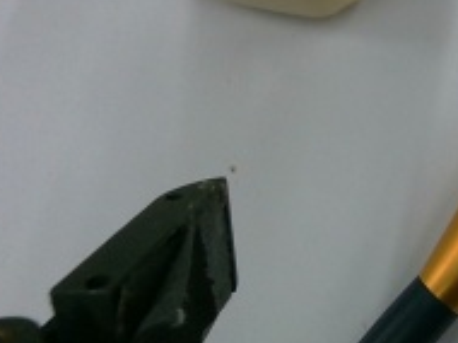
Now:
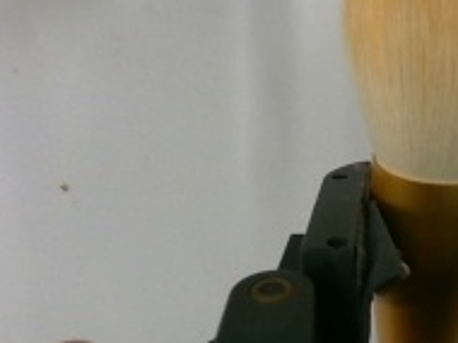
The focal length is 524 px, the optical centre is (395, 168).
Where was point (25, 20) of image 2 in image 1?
[248, 48]
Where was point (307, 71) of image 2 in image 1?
[439, 122]
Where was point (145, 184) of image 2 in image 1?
[292, 179]
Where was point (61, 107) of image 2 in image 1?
[251, 111]
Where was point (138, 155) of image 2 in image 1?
[294, 156]
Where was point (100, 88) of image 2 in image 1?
[283, 103]
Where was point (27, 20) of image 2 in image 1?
[249, 48]
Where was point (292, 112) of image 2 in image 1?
[420, 149]
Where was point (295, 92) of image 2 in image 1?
[426, 136]
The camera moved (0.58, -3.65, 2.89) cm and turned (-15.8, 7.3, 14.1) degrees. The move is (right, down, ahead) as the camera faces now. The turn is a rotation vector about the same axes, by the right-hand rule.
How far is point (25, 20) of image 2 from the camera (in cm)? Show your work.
Match in image 1: (248, 48)
Lens distortion: too large to triangulate
Depth by eye ≈ 13.6 cm
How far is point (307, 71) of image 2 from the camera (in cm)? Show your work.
Match in image 1: (439, 122)
Lens distortion: small
Without the rotation = (439, 122) rotated by (15.8, -7.3, -14.1) degrees = (341, -31)
Shift in y = -31 - 71 = -102 px
Pixels from centre = -31 - 168 = -199 px
Depth = (focal length · move down - pixels from centre · move ahead) / shift = (524 · (-3.65) - (-199) · 2.89) / (-102) = (-1912.6 - (-575.11)) / (-102) = -1337.49 / (-102) = 13.1 cm
